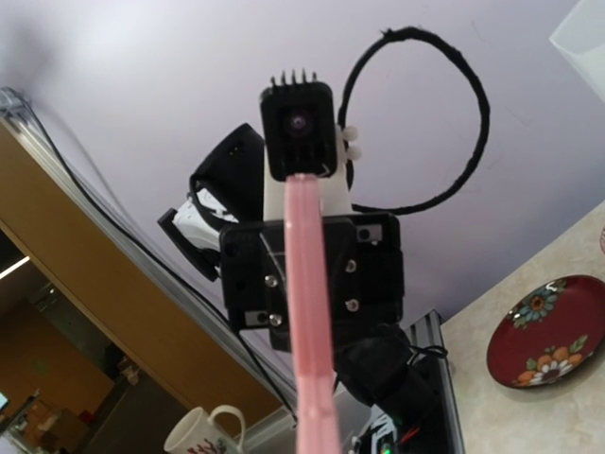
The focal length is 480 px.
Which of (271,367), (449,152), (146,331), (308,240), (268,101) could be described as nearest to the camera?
(308,240)

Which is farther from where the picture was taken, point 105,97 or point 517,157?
point 105,97

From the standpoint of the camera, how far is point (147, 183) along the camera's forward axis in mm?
769

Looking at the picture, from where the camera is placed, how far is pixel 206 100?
703 mm

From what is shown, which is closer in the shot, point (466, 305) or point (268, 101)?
point (268, 101)

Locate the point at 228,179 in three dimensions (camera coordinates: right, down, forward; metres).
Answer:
(-0.047, -0.033, 0.325)

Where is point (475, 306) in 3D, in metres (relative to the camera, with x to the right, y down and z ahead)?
(0.258, 0.115, 0.670)

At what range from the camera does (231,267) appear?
0.26 metres

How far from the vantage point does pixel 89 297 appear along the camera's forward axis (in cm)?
142.6

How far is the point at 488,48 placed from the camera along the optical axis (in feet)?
2.04

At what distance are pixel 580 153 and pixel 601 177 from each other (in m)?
0.05

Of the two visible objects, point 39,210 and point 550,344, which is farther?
point 39,210

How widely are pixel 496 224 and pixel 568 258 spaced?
141 millimetres

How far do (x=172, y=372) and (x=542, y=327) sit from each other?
1.25 metres

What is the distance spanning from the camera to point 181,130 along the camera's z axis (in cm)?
72.7

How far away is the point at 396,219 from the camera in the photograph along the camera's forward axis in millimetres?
255

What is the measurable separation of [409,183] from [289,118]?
512 mm

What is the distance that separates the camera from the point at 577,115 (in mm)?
632

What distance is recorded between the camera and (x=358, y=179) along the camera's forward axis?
28.17 inches

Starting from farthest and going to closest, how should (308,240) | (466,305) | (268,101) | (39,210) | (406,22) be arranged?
1. (39,210)
2. (466,305)
3. (406,22)
4. (268,101)
5. (308,240)

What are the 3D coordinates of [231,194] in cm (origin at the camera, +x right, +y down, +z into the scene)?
(-4.6, -2.3, 32.8)

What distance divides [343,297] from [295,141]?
0.08 meters

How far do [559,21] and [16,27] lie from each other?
33.30 inches
